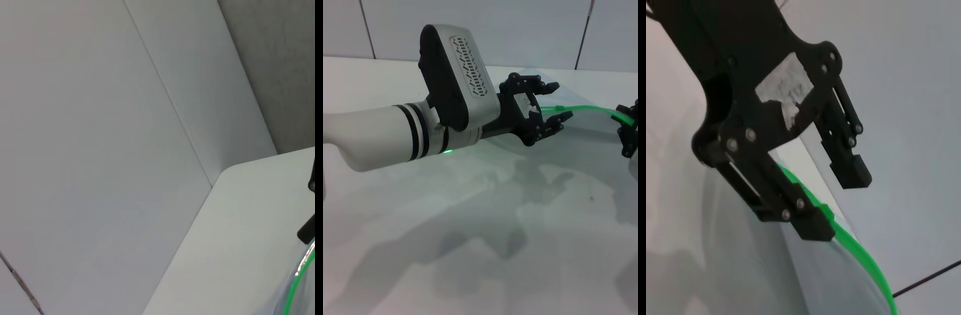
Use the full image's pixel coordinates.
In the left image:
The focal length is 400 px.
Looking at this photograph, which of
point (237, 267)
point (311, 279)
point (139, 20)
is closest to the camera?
point (311, 279)

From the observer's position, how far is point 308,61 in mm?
859

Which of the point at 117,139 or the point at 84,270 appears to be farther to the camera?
the point at 117,139

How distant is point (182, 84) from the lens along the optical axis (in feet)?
2.266

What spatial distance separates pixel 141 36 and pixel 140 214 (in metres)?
0.272

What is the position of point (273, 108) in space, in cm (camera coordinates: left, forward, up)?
(-27.4, 94.9, 11.6)

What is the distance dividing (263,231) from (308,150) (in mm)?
215

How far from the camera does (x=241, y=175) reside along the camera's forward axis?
0.713 m

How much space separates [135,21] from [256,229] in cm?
35.1

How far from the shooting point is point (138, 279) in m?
0.506

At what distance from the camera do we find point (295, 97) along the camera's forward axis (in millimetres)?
913

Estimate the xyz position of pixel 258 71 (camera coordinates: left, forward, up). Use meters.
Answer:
(-0.230, 0.914, 0.197)

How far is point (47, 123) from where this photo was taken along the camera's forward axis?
428mm

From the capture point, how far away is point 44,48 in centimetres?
44.4

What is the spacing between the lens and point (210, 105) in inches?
29.98

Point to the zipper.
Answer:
[301,276]

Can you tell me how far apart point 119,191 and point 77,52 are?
0.580 feet

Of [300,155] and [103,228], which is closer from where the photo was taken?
[103,228]
